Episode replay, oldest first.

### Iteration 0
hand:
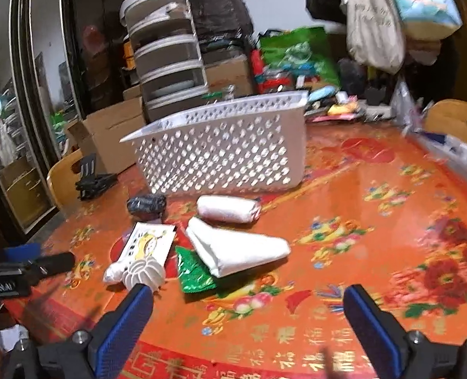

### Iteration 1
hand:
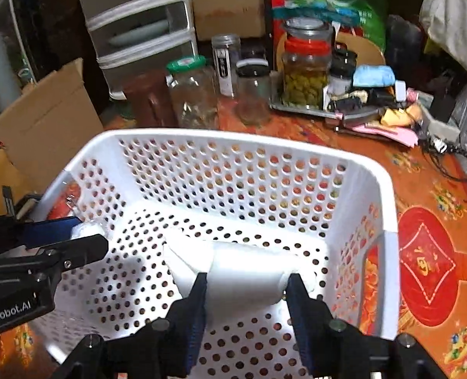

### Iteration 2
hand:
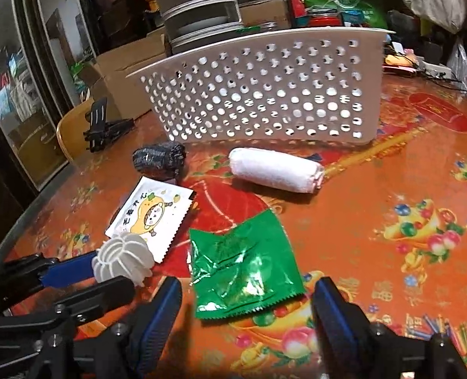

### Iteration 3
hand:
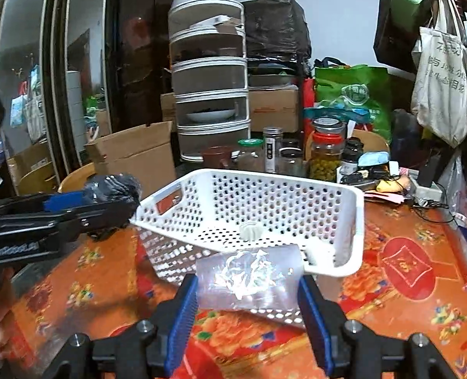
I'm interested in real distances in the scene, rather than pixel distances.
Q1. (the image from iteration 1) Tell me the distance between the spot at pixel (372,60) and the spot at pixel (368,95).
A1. 16.0 in.

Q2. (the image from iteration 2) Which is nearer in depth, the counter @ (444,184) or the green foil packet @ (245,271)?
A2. The green foil packet.

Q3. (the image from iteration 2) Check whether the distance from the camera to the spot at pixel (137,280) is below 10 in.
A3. Yes.

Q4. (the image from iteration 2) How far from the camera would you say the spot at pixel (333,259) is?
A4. 5.4 in.

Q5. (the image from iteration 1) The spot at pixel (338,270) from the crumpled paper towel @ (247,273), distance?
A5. 5.2 in.

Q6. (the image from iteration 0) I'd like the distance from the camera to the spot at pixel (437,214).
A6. 8.5 in.

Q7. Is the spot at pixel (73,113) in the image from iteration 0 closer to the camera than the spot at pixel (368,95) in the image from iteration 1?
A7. No.

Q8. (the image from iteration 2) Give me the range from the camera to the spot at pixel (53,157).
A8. 35.1 in.

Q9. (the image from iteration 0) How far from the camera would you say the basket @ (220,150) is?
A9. 12.8 in.

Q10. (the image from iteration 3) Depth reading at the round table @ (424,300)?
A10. 9.8 in.

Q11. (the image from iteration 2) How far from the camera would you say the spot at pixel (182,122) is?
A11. 11.3 in.

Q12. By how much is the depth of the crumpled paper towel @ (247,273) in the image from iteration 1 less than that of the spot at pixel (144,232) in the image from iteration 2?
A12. 2.4 in.

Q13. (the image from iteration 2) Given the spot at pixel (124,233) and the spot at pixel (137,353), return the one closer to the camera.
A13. The spot at pixel (137,353).

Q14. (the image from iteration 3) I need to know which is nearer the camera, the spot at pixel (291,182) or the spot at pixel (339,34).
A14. The spot at pixel (291,182).

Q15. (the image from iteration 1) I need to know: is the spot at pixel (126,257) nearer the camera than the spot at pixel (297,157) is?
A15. No.

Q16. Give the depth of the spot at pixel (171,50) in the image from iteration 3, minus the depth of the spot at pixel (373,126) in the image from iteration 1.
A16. 11.7 in.

